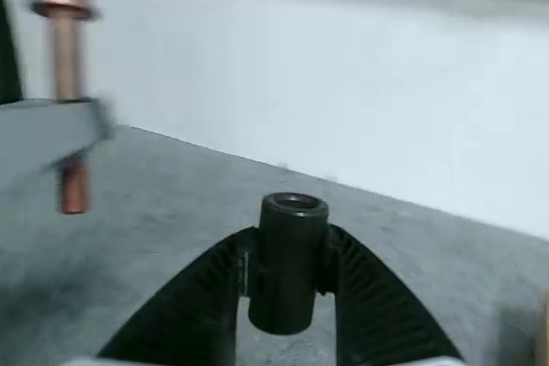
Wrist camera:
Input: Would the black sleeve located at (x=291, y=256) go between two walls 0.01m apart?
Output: No.
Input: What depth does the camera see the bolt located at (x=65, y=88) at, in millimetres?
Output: Around 139mm.
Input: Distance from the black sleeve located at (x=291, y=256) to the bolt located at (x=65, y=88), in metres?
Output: Estimated: 0.092m.
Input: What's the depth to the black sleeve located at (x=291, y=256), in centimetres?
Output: Looks like 11.2cm.
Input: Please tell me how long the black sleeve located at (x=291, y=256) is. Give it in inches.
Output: Roughly 1.5in at its longest.
